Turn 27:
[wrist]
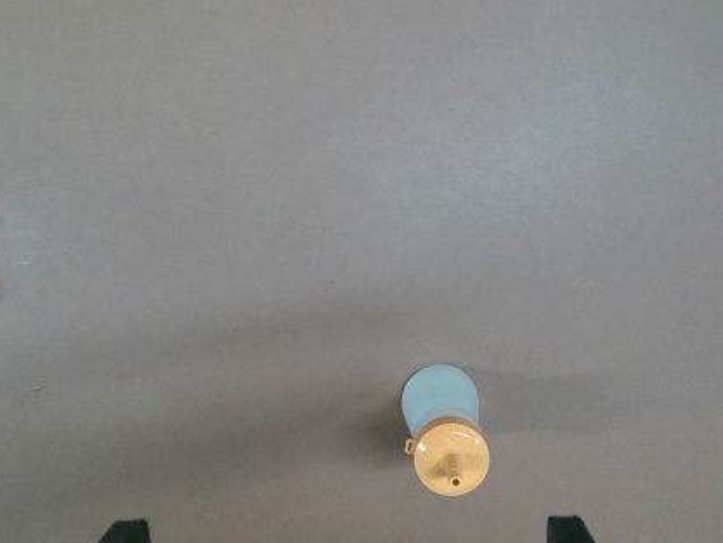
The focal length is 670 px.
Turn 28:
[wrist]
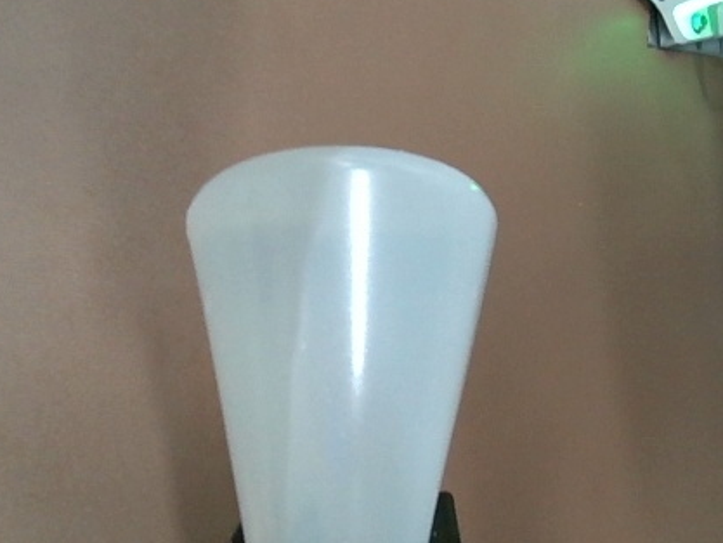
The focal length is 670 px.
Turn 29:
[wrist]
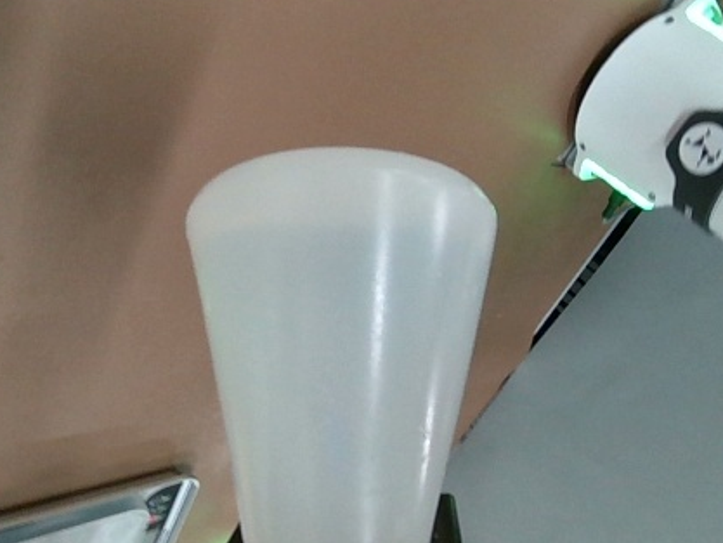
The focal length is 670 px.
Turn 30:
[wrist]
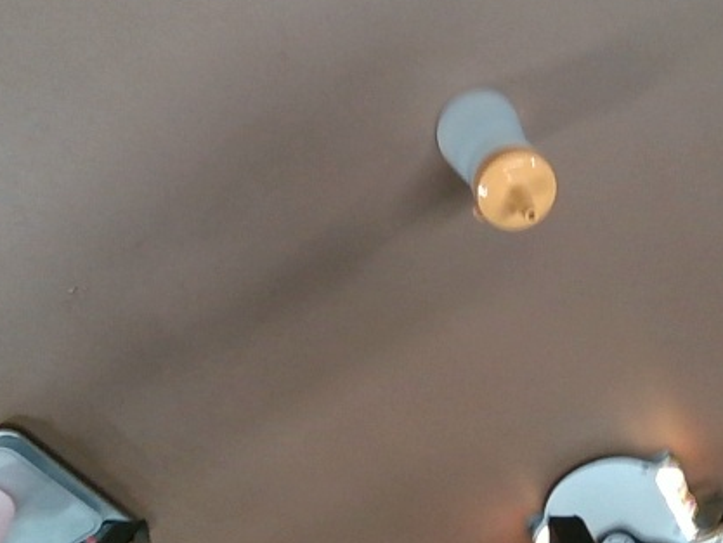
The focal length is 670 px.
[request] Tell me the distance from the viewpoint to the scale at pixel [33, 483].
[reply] 70.1 centimetres
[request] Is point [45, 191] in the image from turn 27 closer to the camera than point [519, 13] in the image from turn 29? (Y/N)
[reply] N
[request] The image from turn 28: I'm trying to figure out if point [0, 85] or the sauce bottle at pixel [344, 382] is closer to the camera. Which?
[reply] the sauce bottle at pixel [344, 382]
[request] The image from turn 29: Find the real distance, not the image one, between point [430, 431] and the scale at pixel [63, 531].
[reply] 50.2 centimetres
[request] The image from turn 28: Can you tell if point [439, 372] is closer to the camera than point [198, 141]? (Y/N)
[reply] Y
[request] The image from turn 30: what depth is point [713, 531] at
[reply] 72.6 centimetres
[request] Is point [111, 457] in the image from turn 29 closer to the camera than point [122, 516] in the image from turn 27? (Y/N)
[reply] Y
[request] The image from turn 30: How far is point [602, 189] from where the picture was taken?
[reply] 60.3 centimetres
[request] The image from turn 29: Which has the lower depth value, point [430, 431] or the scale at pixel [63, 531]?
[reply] point [430, 431]
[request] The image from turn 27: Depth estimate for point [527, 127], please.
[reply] 59.7 centimetres
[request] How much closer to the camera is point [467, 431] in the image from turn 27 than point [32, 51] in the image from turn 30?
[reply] 8.2 centimetres
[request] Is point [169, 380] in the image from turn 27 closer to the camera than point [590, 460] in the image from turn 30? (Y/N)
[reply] Y
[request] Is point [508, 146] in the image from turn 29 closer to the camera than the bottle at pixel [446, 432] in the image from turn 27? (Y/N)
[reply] N
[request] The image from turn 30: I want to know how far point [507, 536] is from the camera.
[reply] 80.1 centimetres
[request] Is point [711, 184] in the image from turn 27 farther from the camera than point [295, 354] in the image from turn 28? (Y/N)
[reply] Y
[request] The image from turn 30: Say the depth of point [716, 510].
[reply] 74.3 centimetres
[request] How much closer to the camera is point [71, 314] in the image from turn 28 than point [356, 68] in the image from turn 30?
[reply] 24.3 centimetres
